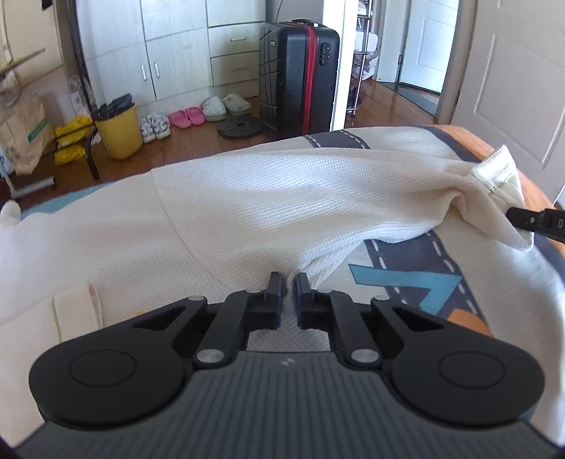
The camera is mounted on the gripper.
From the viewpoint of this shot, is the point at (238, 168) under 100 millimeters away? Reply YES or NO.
NO
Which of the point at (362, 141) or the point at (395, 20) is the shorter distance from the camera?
That's the point at (362, 141).
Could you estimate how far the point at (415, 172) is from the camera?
About 209 millimeters from the camera.
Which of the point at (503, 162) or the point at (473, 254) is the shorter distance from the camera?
The point at (473, 254) is nearer.
